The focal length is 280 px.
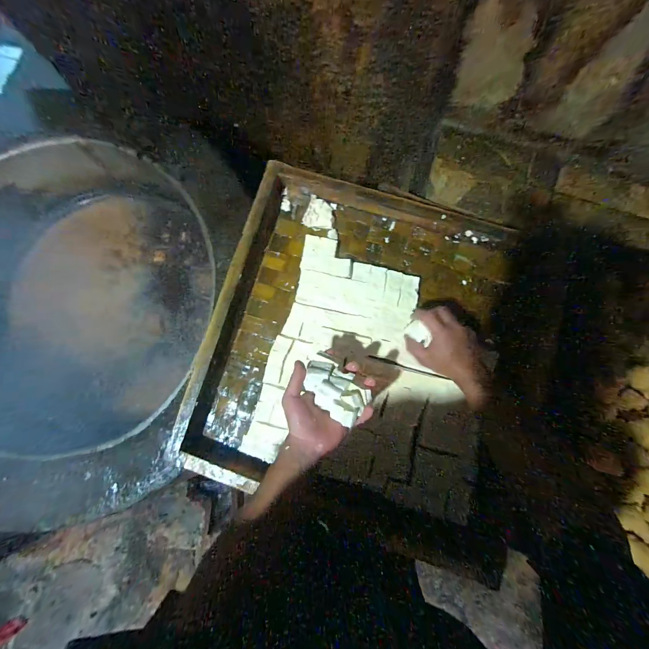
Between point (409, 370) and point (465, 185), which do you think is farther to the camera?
point (465, 185)

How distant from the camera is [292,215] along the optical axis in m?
0.600

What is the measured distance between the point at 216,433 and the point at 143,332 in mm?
529

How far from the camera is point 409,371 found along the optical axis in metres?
0.519

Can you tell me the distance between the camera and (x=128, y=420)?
82.0 cm

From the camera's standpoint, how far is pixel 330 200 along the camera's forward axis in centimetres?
59.6

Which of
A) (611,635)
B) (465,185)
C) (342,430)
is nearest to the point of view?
(342,430)

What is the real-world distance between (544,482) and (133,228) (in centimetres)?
129.8

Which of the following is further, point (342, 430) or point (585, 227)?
point (585, 227)

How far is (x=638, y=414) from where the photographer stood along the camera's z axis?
489mm

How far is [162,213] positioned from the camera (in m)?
0.921

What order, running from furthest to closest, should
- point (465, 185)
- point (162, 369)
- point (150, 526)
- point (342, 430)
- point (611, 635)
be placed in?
1. point (150, 526)
2. point (162, 369)
3. point (465, 185)
4. point (611, 635)
5. point (342, 430)

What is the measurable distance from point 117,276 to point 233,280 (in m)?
0.653

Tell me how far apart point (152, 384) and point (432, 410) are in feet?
2.675

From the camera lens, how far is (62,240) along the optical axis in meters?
0.877

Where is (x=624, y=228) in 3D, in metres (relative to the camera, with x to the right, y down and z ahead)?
(0.494, -0.158, 0.463)

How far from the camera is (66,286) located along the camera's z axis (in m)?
0.886

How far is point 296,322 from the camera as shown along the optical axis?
553mm

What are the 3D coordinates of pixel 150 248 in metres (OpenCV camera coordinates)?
(-0.586, -0.255, 0.947)

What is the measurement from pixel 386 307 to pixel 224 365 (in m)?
0.345

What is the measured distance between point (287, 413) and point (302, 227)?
38.8 cm

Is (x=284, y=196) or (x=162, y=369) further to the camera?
(x=162, y=369)

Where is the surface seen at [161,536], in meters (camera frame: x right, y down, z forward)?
(-0.614, 0.795, 1.054)
